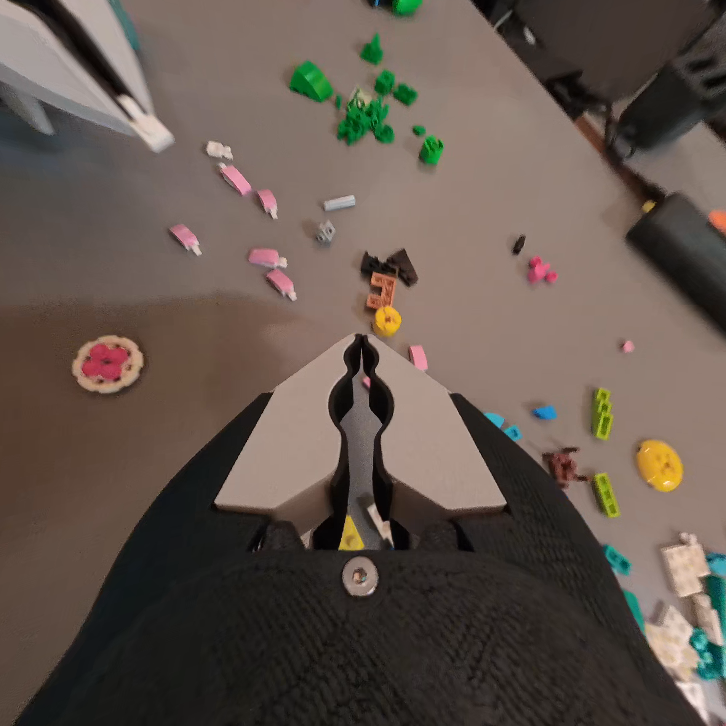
which farther pixel (x=145, y=502) vs the yellow round brick near (x=387, y=320): The yellow round brick near (x=387, y=320)
pixel (x=698, y=64) distance to camera: 27.2 centimetres
range to pixel (x=6, y=183): 17.0 centimetres
depth reading for pixel (x=619, y=485): 19.3 centimetres
pixel (x=396, y=357) depth: 11.4 centimetres
direct distance the yellow round brick near (x=387, y=320)–pixel (x=3, y=394): 19.1 centimetres
pixel (x=3, y=394) vs pixel (x=595, y=59) closest: Pixel (x=3, y=394)
distance between pixel (x=595, y=59) and pixel (x=396, y=357): 45.5 centimetres
